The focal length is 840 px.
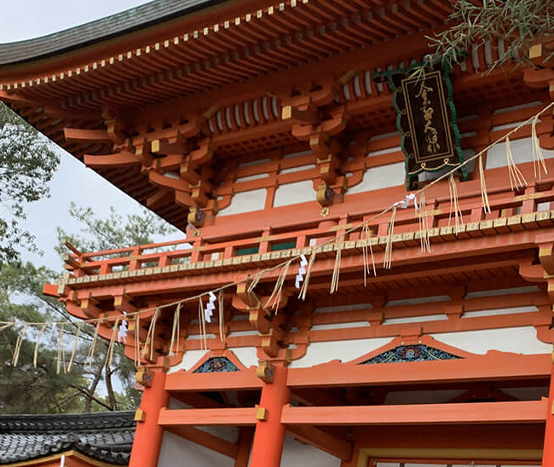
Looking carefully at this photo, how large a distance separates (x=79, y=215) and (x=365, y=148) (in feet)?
62.1

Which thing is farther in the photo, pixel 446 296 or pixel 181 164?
pixel 181 164

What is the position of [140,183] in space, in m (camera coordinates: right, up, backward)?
(-1.93, 0.70, -12.03)

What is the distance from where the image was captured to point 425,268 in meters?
7.98

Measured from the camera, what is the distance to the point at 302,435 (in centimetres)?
910

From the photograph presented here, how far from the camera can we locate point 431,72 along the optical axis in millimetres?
8549

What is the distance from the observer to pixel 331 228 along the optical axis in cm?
853

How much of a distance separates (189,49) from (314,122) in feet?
5.13

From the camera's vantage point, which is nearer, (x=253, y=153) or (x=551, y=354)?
(x=551, y=354)

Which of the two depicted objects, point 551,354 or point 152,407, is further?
point 152,407

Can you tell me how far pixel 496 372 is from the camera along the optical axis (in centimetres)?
763

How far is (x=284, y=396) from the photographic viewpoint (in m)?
8.95

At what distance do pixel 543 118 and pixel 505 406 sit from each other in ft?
9.67

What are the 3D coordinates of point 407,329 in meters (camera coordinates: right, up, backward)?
(1.32, -0.97, -8.40)

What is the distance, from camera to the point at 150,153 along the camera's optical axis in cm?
1069

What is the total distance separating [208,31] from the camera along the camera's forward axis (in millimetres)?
8878

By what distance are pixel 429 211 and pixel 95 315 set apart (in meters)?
4.39

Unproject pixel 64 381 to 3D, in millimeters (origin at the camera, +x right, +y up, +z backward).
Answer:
(-5961, -4148, -23502)

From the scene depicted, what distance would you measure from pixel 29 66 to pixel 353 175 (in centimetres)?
397

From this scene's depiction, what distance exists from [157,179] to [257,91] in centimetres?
186

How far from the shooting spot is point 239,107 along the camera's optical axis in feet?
32.9
